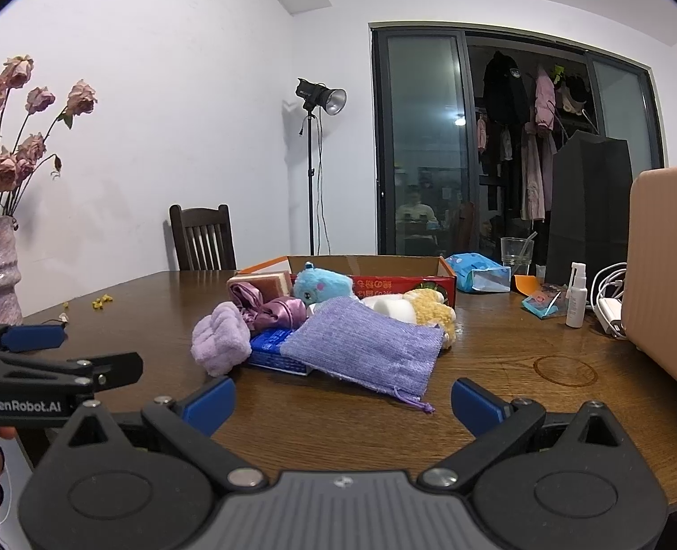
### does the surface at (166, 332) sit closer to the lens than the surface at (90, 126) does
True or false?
true

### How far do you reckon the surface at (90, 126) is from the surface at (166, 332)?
Estimated: 74 centimeters.

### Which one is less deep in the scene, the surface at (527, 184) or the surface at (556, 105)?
The surface at (556, 105) is nearer.

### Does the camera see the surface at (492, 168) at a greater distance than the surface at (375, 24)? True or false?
true

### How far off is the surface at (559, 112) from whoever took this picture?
Close to 230 centimeters.

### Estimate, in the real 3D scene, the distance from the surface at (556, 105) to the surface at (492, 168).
Looks like 101 centimeters.

